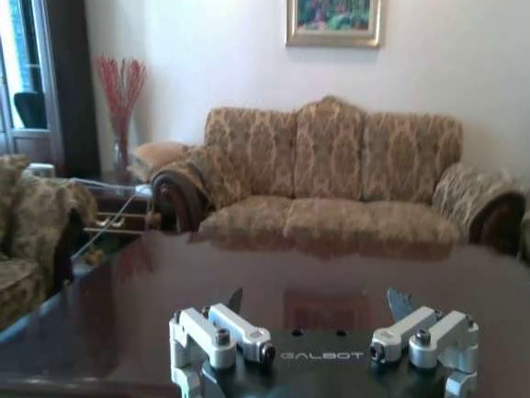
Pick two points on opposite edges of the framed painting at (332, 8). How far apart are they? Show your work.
Actual span ≈ 79.1 cm
Edges: (288, 8), (380, 10)
Span in pixels = √((380 - 288)² + (10 - 8)²) = 92 px
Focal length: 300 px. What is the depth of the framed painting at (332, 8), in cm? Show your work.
Distance = focal length · actual span / span in pixels = 300 · 79.1 / 92 = 257.9 cm
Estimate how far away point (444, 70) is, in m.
2.566
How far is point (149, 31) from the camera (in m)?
2.715
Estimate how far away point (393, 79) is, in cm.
261.4
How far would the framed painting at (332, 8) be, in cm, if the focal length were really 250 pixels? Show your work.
Distance = focal length · actual span / span in pixels = 250 · 79.1 / 92 = 214.9 cm
